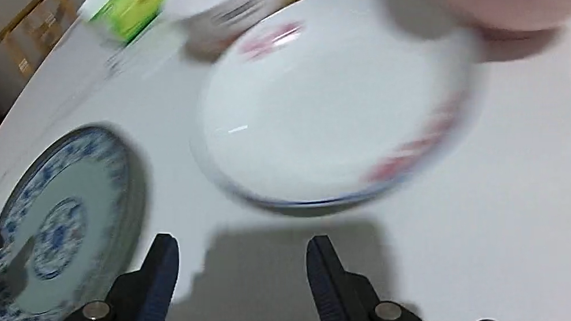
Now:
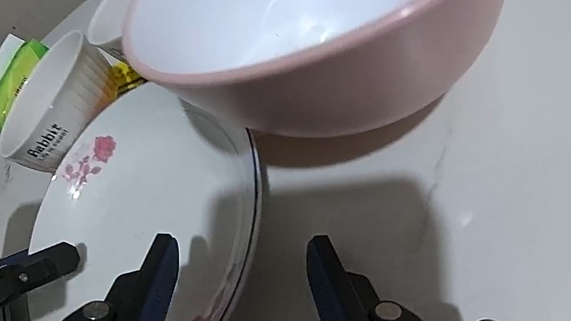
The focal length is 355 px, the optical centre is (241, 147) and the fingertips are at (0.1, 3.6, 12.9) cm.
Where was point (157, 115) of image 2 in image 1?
[350, 11]
